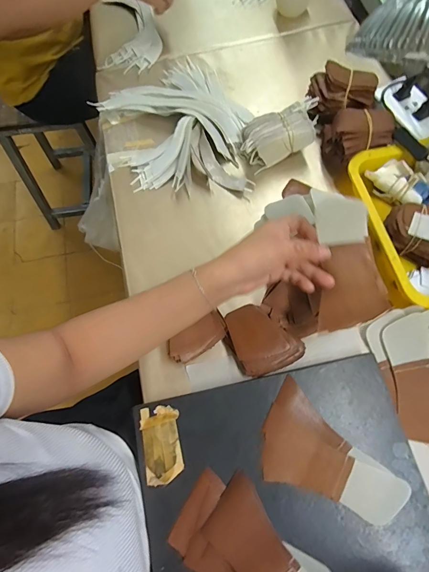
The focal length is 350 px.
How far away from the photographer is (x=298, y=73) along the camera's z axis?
646 mm

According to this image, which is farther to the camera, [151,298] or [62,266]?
[62,266]

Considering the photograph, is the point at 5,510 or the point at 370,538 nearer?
the point at 5,510

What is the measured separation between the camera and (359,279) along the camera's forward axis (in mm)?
376

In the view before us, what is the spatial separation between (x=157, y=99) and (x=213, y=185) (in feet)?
0.658

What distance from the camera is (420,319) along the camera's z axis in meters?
0.435

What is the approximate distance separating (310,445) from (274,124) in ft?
1.471

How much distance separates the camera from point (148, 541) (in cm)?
36.5

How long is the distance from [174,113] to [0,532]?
1.929 feet

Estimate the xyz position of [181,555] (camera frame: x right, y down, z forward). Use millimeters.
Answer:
(-34, 280, 360)

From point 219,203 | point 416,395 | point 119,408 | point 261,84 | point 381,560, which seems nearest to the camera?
point 381,560

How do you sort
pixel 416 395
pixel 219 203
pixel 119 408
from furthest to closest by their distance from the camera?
pixel 219 203, pixel 119 408, pixel 416 395

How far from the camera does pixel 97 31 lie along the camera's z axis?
2.409 ft

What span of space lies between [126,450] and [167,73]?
634 mm

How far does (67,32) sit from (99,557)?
0.973 m

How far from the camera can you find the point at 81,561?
0.207 meters

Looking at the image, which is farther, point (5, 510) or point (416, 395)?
point (416, 395)

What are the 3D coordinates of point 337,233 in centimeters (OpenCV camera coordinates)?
(13.5, -5.7, 38.1)

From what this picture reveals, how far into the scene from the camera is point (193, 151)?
1.929 ft

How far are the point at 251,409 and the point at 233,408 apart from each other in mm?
22

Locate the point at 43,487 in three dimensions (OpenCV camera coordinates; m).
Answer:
(-0.101, 0.119, 0.205)

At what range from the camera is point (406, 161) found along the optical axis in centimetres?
53.8

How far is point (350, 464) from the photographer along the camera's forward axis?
0.382m
